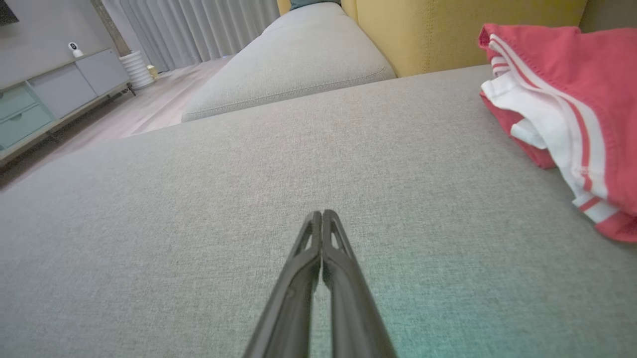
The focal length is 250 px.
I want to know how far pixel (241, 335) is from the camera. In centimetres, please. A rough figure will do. around 13 centimeters
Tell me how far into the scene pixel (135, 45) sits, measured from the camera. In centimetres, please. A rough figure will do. around 311 centimeters
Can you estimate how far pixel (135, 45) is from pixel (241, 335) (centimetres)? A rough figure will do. around 433 centimeters
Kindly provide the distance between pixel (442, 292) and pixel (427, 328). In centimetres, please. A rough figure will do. around 2 centimeters
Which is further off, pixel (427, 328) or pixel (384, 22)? pixel (384, 22)
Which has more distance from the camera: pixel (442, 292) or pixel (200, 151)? pixel (200, 151)
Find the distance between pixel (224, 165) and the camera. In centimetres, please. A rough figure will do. around 25 centimeters
